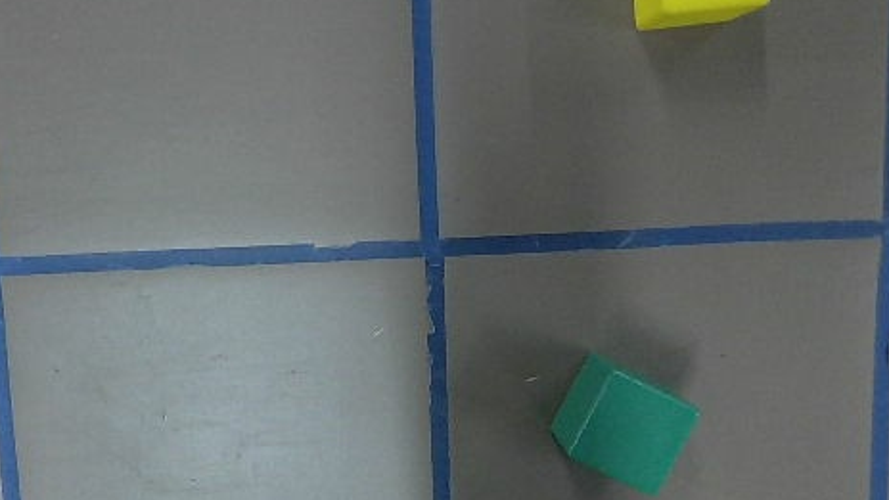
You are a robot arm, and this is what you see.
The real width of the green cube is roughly 6.3 centimetres.
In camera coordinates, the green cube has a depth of 43.7 centimetres.
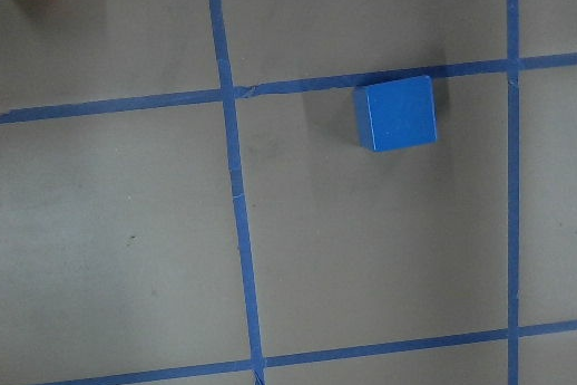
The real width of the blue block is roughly 5.7 centimetres.
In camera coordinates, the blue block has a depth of 38.0 centimetres.
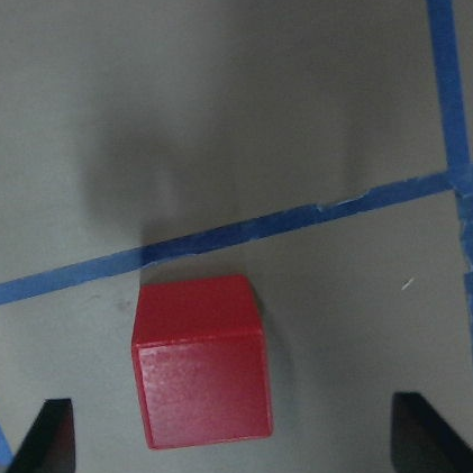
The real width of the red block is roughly 4.9 centimetres.
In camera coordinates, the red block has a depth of 19.2 centimetres.
